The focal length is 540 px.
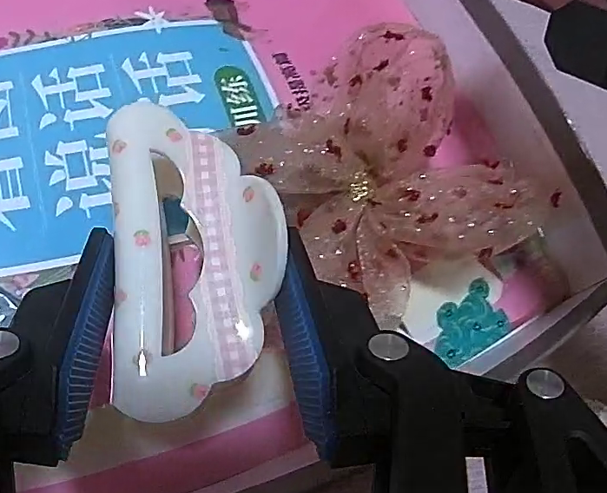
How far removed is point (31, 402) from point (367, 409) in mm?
49

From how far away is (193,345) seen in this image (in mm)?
104

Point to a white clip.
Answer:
[184,259]

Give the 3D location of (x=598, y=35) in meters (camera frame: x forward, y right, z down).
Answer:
(0.111, 0.076, -0.045)

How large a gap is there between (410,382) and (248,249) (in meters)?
0.046

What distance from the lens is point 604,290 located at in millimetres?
171

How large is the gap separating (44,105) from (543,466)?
16.8cm

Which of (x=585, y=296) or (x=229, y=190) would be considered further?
(x=585, y=296)

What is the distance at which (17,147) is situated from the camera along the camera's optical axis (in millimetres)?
148

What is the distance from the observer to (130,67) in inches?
6.73

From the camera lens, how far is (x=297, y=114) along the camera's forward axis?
0.160 meters

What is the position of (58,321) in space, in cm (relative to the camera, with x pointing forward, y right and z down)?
(8.4, -4.1, 1.4)

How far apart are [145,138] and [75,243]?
1.85 inches

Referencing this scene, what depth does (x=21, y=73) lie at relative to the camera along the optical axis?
0.517ft

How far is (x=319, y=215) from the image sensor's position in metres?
0.157

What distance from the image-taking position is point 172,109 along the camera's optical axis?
6.72 inches

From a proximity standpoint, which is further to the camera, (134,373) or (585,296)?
(585,296)

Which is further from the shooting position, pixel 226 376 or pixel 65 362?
pixel 226 376
